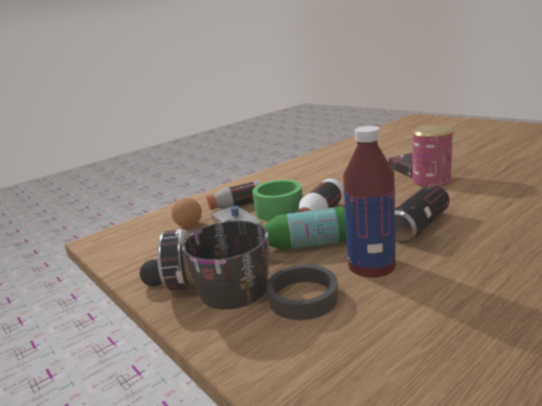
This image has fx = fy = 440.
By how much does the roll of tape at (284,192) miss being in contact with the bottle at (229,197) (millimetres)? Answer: 11 millimetres
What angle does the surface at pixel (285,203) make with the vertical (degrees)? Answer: 0°
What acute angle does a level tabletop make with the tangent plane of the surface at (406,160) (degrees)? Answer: 1°
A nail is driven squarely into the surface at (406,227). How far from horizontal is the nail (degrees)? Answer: 1°
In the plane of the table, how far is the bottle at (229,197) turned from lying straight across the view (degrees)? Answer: 21°
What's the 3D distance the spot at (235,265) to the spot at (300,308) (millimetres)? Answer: 95 millimetres
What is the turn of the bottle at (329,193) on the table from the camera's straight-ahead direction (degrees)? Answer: 34°
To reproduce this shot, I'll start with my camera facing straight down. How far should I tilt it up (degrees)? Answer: 68°
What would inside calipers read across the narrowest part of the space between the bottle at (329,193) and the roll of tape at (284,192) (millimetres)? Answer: 12 millimetres
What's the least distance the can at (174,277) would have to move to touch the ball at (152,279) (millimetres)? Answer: 4 millimetres
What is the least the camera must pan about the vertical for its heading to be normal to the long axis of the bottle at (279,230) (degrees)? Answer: 4°
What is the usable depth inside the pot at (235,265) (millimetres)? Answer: 74 millimetres
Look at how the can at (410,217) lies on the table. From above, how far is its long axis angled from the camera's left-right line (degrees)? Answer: 48°
